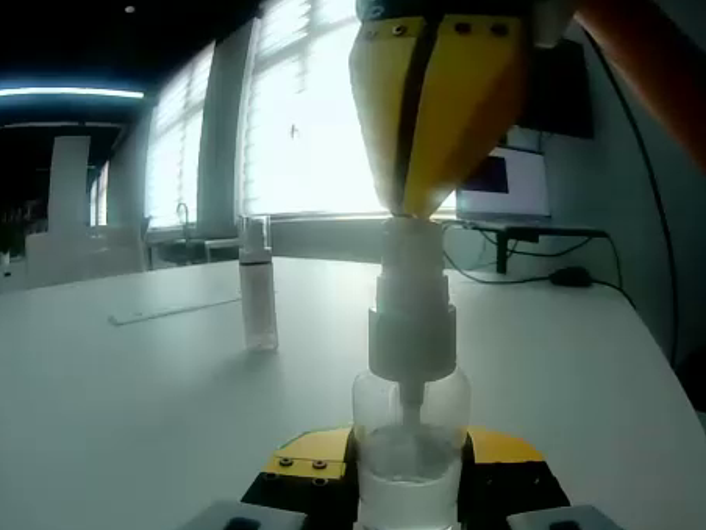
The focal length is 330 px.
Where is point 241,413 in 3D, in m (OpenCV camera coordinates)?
(-0.073, 0.091, 0.186)

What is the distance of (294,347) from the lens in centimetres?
30.4

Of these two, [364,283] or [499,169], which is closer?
[364,283]

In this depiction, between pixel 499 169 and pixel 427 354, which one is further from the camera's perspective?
pixel 499 169

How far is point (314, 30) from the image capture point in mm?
1711

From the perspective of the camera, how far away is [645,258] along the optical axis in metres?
0.649

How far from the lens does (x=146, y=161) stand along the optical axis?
11.545ft

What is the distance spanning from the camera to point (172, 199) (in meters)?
2.993

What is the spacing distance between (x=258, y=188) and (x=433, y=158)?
2.127m

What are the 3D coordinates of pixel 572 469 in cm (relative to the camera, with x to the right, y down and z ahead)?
(10.0, 9.6, 10.8)

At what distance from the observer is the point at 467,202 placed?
87.3cm

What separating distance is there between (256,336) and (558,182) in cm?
102.7

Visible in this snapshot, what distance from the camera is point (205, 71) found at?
2.623 metres

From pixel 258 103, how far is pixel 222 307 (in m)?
2.014

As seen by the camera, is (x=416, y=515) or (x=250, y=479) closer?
(x=416, y=515)

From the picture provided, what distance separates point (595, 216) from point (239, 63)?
8.569 ft

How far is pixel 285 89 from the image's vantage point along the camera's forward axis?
6.143 ft

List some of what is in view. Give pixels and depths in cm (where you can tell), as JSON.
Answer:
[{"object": "cover", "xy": [256, 236], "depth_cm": 27.5}, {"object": "clear bottle", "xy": [406, 472]}, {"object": "white table", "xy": [74, 394]}]
